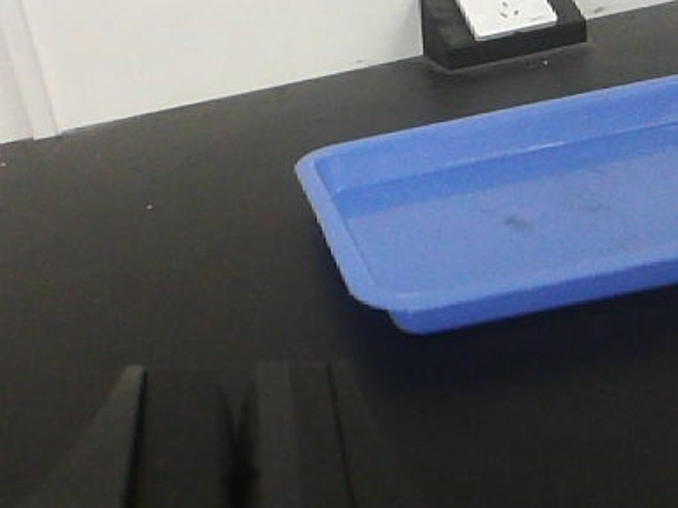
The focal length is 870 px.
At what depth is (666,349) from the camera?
42.4cm

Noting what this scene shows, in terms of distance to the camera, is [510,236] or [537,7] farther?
[537,7]

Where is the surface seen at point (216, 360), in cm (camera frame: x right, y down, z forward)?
(-6.5, 5.7, 46.8)

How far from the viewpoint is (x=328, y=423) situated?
0.10 metres

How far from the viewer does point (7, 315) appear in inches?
21.63

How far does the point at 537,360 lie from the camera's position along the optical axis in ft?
1.41

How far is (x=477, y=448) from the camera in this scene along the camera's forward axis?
1.247 ft

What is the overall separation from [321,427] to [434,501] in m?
0.27

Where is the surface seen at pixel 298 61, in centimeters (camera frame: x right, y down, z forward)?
(-4.4, -21.4, 95.5)

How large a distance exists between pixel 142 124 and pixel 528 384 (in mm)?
602

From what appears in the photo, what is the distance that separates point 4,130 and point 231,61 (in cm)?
26.1

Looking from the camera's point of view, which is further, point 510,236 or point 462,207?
point 462,207

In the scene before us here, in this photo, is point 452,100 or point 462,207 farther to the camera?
point 452,100

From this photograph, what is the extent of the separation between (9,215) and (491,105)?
431 mm

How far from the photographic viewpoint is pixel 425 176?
0.65 meters

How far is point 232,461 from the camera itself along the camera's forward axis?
0.10 meters

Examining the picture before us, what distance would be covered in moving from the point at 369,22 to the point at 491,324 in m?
0.57

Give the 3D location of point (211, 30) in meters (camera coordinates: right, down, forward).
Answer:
(-0.136, -0.241, 0.922)

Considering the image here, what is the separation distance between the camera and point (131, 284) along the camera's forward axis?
56.4 centimetres

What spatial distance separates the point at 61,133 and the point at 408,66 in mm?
384

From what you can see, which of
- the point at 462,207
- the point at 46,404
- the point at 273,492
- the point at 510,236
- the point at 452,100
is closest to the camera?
the point at 273,492

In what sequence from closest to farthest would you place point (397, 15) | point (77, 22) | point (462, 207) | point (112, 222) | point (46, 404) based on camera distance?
point (46, 404), point (462, 207), point (112, 222), point (77, 22), point (397, 15)

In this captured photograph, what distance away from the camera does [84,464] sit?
0.298ft
